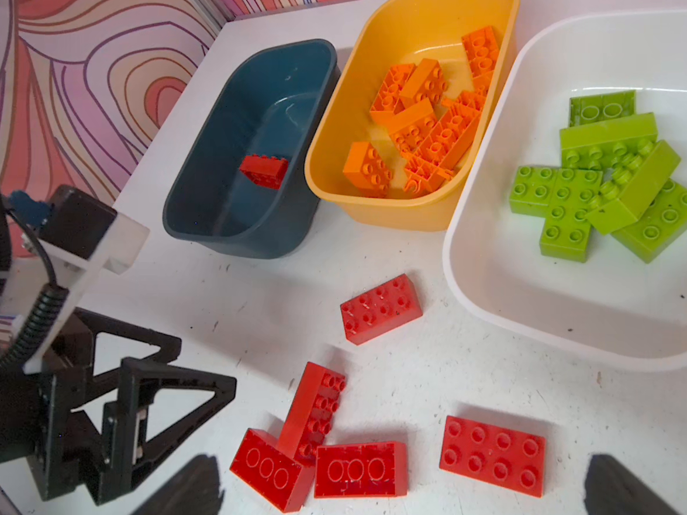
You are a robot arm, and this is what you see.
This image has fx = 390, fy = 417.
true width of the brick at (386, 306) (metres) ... 0.036
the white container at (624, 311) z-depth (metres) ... 0.268
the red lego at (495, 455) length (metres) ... 0.063
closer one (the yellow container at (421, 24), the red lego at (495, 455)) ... red lego
